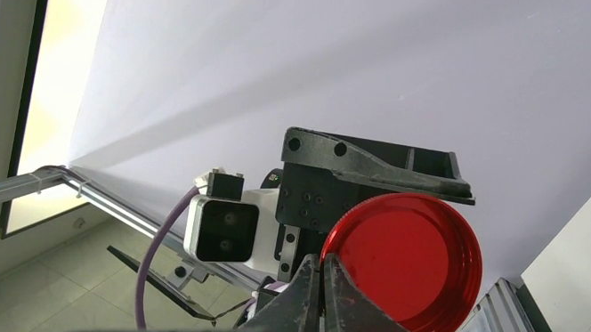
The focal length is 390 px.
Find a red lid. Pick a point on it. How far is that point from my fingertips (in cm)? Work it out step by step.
Where the fingertips would meet: pixel (323, 260), depth ≈ 14.9 cm
Red lid: pixel (403, 242), depth ≈ 15.5 cm
Ahead = object depth - fingertip depth = 15.5 - 14.9 = 0.6 cm
Right of the fingertips ≈ 3.2 cm
Down from the fingertips ≈ -0.6 cm
Distance = √(ahead² + right² + down²) = √(0.6² + 3.2² + (-0.6)²) = 3.3 cm
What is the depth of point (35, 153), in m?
2.331
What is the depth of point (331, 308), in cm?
9.1
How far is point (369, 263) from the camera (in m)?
0.153
